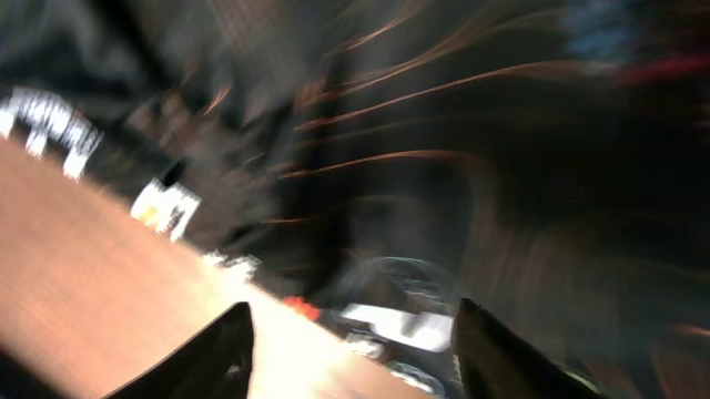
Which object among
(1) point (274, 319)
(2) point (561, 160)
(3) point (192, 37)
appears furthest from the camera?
(1) point (274, 319)

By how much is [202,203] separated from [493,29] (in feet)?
0.444

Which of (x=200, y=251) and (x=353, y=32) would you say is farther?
(x=200, y=251)

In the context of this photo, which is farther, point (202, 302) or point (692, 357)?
point (202, 302)

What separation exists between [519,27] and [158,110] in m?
0.146

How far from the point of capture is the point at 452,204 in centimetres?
13.6

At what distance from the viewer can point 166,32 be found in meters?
0.147

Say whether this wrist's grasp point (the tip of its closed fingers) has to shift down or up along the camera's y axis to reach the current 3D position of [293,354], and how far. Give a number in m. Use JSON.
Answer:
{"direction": "down", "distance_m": 0.039}

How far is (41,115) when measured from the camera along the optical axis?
0.171 metres

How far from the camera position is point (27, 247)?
196mm

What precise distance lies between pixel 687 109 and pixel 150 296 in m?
0.233

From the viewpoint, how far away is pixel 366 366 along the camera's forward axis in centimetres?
16.1

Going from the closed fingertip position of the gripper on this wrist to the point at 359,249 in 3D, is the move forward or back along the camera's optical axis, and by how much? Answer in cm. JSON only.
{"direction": "forward", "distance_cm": 5.4}

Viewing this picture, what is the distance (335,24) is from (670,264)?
0.144 metres

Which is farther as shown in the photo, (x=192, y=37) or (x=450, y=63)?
(x=192, y=37)

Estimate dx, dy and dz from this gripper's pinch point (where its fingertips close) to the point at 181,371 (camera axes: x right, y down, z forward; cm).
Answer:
(-2.8, -0.6, -3.5)

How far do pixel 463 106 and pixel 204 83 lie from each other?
0.103 meters

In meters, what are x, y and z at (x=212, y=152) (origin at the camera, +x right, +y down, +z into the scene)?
(-0.060, -0.020, 0.155)

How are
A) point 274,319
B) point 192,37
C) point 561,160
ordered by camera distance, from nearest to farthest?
point 561,160 < point 192,37 < point 274,319

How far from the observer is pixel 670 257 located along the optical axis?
0.122 meters

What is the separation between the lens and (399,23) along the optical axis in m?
0.126

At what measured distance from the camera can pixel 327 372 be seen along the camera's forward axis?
0.167 m

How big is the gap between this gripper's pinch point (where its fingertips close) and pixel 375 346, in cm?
7.1

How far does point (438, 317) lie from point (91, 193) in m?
0.175

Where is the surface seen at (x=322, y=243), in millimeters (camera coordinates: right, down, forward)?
(-12, 19, 152)

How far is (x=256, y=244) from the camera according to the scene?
0.525 ft

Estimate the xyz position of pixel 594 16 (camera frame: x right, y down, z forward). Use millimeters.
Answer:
(76, -57, 111)
